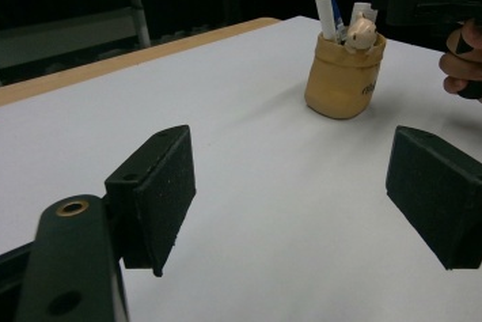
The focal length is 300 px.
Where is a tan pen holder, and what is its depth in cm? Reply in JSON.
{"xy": [342, 76], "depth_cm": 29.9}
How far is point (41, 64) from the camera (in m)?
1.752
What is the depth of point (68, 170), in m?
0.247
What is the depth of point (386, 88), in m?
0.395
